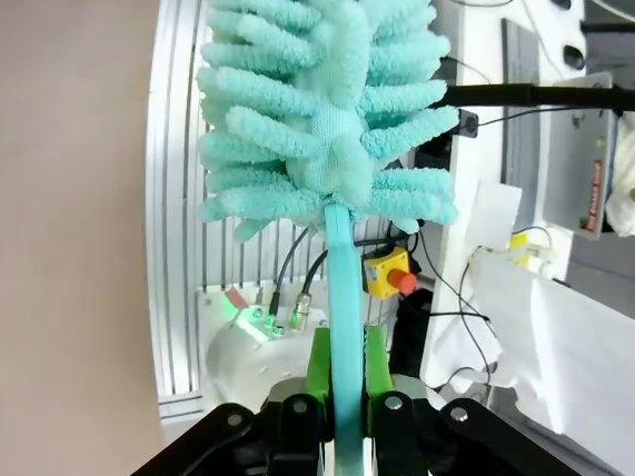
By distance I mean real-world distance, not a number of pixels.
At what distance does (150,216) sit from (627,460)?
0.958m

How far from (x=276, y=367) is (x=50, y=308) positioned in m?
0.302

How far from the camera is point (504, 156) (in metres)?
0.748

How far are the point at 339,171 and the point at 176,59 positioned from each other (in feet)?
1.642

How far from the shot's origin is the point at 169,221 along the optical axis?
1.793ft

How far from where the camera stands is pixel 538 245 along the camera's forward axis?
2.877 feet

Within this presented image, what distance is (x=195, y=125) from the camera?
0.536m

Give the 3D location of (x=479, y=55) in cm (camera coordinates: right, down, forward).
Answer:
(30.7, -34.6, 66.7)

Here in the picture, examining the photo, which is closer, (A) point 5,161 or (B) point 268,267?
(A) point 5,161

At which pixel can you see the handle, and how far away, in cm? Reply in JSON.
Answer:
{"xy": [341, 273], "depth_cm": 11.1}

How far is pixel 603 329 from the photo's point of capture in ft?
1.357

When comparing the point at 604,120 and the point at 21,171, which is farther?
the point at 604,120

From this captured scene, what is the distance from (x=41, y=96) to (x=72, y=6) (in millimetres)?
98

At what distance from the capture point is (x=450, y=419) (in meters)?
0.093

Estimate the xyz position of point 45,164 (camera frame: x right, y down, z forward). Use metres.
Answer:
(-0.267, -0.074, 0.329)

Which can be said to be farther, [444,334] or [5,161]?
[444,334]

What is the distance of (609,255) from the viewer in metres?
2.607

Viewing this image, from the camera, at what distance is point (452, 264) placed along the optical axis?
734mm
